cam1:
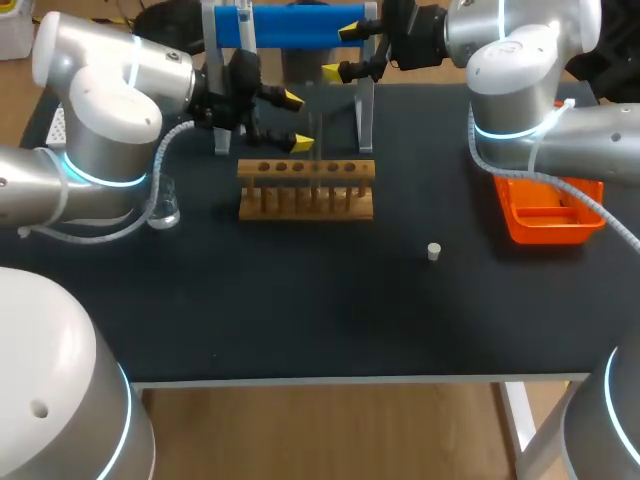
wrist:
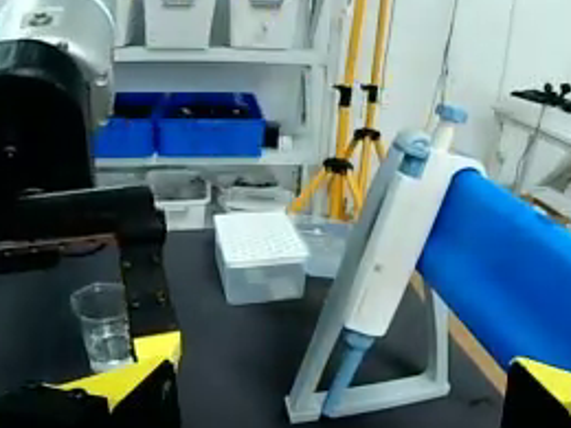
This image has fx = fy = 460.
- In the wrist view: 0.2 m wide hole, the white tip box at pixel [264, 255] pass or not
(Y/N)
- Y
